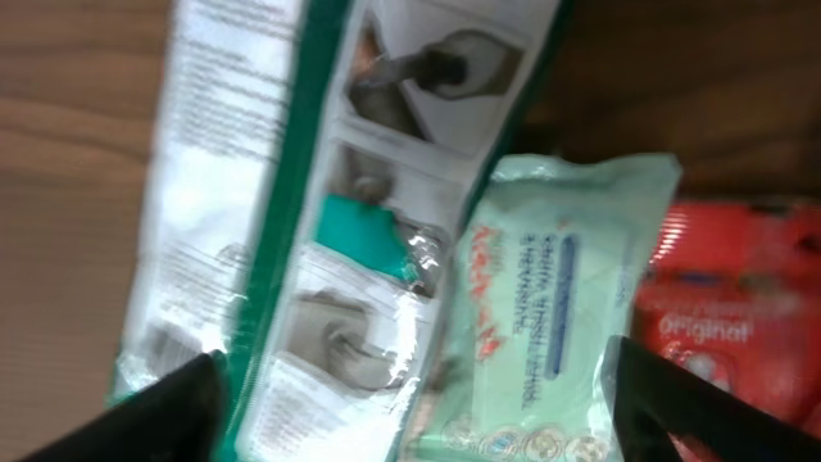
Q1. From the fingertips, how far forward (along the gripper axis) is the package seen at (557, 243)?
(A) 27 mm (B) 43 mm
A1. B

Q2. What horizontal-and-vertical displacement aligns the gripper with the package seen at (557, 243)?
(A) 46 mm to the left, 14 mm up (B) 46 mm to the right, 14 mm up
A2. B

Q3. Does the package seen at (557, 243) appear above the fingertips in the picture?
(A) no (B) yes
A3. B

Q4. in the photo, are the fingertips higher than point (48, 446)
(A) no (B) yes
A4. B

